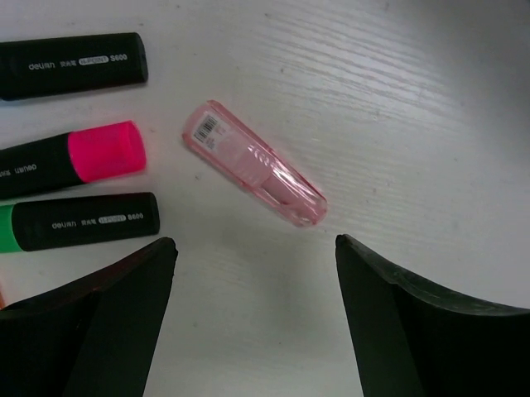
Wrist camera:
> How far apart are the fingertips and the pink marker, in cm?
4.0
